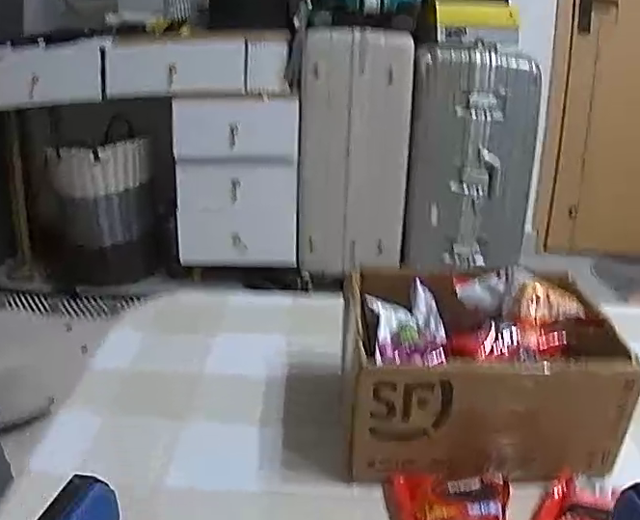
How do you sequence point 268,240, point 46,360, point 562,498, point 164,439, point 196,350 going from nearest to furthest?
point 562,498 → point 164,439 → point 196,350 → point 46,360 → point 268,240

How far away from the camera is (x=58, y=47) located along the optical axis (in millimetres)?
1757

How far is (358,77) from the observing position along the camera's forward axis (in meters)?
1.849

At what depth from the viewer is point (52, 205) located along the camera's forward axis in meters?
2.151

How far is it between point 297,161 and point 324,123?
0.155 meters

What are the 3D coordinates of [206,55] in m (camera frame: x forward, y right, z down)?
(1.813, -0.369, -0.661)

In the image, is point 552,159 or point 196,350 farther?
point 552,159

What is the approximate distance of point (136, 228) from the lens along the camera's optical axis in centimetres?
214.4

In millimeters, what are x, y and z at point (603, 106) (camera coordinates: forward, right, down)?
(2411, 1267, -723)

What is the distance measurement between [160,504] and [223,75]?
160.7 cm

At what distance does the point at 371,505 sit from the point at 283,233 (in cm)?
164.0

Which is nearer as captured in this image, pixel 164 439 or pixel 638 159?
pixel 164 439

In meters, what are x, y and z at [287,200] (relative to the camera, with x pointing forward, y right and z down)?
(2.015, -0.111, -0.204)

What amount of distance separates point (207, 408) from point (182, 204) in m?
1.515

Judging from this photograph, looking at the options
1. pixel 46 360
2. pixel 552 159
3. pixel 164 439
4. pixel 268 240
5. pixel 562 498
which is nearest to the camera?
pixel 562 498

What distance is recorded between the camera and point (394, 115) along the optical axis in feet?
6.241

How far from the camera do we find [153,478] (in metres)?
0.486

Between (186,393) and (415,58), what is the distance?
154.5 centimetres

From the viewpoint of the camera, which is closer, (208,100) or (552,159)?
(208,100)

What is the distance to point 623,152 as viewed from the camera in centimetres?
249.7

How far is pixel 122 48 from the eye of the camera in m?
1.787

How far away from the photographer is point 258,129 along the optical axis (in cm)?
191.5

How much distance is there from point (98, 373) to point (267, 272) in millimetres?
1554
